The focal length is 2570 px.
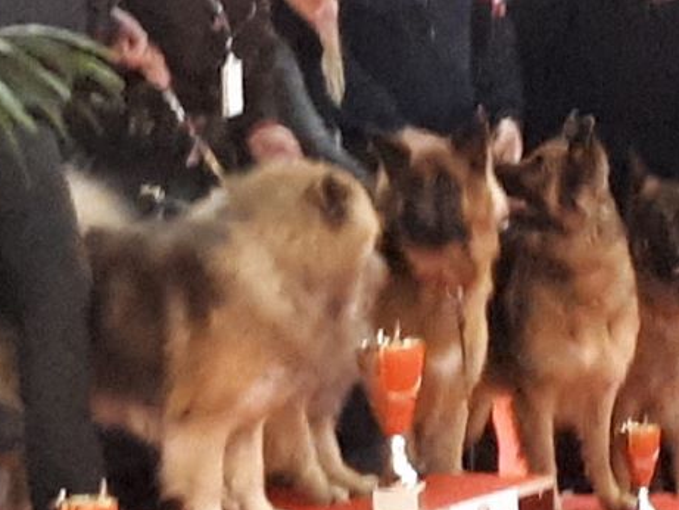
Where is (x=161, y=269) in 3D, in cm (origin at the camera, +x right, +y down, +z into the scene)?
(-33, 3, 477)

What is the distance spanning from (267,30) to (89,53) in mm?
983

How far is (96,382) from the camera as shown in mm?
4800

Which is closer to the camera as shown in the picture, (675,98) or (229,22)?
(229,22)

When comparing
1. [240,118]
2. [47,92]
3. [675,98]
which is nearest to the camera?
[47,92]

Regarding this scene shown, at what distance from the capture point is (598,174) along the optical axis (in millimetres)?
5775

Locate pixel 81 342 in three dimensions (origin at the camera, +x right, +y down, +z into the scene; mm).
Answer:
(-463, 158, 4620)

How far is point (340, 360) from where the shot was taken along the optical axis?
505 centimetres

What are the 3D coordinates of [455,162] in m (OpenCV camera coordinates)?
(0.24, -0.19, 5.41)

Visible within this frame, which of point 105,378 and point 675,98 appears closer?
point 105,378

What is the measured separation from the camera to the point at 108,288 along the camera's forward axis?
4766 mm

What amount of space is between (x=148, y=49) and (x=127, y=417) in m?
0.75

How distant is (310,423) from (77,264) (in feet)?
3.02

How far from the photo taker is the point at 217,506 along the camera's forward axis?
482cm

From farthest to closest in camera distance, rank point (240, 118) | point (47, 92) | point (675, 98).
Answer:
point (675, 98), point (240, 118), point (47, 92)

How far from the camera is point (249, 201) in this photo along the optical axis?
480cm

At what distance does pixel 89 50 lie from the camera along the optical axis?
14.4ft

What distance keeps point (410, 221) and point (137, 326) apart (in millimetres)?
885

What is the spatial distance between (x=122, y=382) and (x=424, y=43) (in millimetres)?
1406

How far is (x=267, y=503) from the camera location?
196 inches

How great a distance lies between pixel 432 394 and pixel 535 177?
557 mm

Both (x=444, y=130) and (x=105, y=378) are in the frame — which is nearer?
(x=105, y=378)

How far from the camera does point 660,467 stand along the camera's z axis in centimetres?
653
